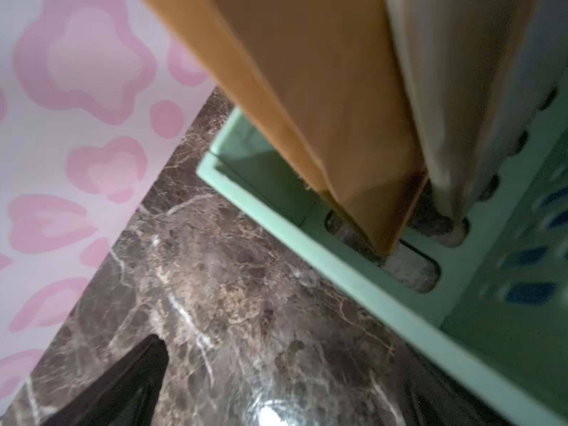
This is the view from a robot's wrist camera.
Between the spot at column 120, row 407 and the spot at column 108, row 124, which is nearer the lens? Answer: spot at column 120, row 407
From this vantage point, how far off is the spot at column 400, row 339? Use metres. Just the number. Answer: 0.114
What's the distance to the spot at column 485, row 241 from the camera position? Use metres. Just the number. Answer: 0.110
